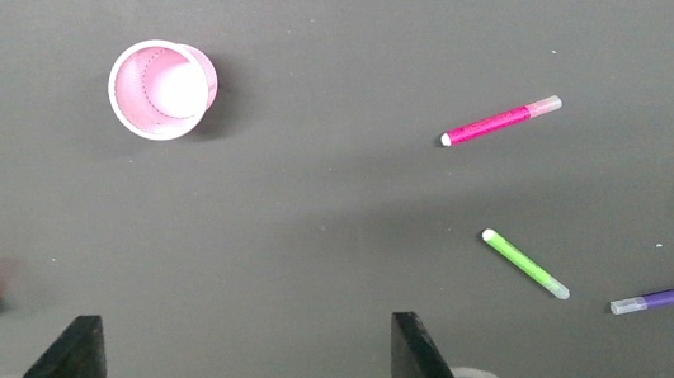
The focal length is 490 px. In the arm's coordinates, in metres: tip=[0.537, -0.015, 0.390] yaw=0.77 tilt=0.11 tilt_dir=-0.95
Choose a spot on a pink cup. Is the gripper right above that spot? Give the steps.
Pink cup: at (163, 85)
Spot straight below the gripper: (277, 146)
Gap right in the picture ≈ -0.122 m
Gap up in the picture ≈ 0.070 m
Picture right, in the arm's axes = (cos(yaw), sin(yaw)) = (cos(0.77), sin(0.77)) = (0.718, 0.696)
Picture up, in the arm's axes = (-sin(yaw), cos(yaw)) = (-0.696, 0.718)
Move = gap right × picture right + gap up × picture up = -0.122 × (0.718, 0.696) + 0.070 × (-0.696, 0.718) = (-0.136, -0.035) m
New position = tip + move = (0.537, -0.015) + (-0.136, -0.035) = (0.401, -0.050) m
Length of the move = √((-0.136)² + (-0.035)²) = 0.140 m
Lined up (within 0.02 m)? 0.140 ≥ 0.02, so no
